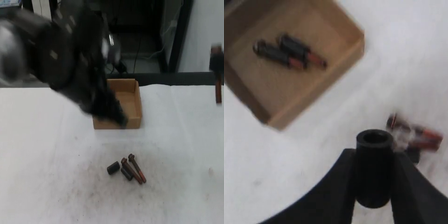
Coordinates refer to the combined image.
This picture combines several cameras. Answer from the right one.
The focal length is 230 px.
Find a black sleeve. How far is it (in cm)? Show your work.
Position in the image: (374, 156)
Opposite edges: (372, 208), (375, 129)
Span in the image = sqrt((375 - 372)**2 + (208 - 129)**2) = 79 px
True span ~ 3.7 cm
Distance = focal length * true span / span in the image = 230 * 3.7 / 79 = 10.8 cm
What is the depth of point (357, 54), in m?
0.326
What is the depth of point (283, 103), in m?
0.328
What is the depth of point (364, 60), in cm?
34.9
